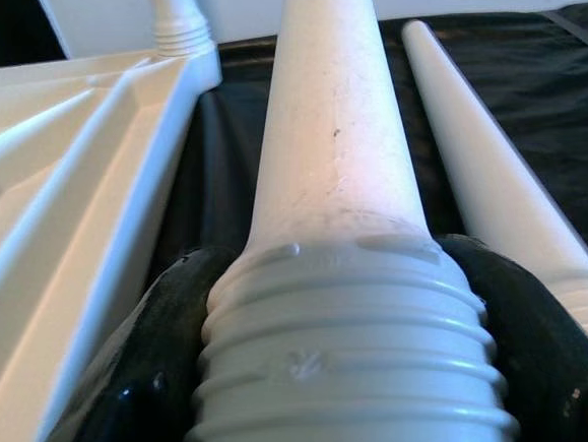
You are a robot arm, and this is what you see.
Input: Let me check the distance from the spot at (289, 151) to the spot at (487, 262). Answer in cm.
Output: 4.3
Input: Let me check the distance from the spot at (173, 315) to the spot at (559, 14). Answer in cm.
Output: 52.2
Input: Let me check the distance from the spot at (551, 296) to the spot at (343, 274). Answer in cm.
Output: 3.4
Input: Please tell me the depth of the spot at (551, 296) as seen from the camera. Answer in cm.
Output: 6.4
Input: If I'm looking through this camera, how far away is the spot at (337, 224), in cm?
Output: 6.9
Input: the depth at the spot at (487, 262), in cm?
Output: 7.2
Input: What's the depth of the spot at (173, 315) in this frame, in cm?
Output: 6.4
